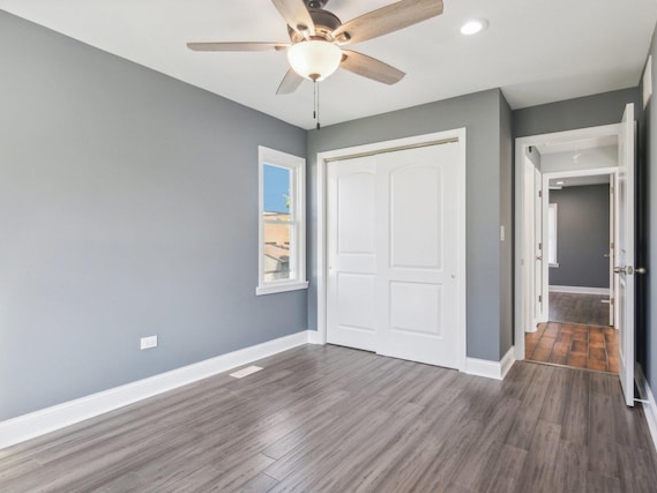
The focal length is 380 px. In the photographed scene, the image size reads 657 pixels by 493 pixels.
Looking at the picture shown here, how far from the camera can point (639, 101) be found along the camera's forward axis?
3.30 metres

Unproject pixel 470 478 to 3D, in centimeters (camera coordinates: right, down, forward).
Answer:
(75, 122, 201)

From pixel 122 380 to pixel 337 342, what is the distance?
2.38m

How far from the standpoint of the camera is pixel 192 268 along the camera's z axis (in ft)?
11.0

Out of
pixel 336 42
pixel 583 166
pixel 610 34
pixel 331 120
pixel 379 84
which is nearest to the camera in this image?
pixel 336 42

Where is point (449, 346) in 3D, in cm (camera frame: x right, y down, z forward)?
(118, 98, 373)

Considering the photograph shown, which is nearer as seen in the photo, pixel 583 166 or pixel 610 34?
pixel 610 34

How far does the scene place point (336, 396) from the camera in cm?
306

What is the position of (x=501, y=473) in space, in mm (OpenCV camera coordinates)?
(927, 1218, 2051)

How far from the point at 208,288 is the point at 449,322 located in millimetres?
2330

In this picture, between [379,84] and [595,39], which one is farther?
[379,84]

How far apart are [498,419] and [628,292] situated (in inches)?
50.3

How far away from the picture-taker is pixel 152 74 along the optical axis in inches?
120

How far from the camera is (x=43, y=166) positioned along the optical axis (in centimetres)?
244

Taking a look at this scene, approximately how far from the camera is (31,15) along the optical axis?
2.32 m

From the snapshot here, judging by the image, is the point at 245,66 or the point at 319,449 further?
the point at 245,66

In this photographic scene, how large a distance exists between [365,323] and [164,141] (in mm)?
2783

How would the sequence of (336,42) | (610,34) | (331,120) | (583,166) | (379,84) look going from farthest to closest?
(583,166)
(331,120)
(379,84)
(610,34)
(336,42)

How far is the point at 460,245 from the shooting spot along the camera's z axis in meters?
3.64

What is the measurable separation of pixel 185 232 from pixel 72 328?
111 centimetres

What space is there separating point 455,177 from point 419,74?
104 cm

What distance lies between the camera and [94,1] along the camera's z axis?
7.21 ft

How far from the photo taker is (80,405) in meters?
2.60
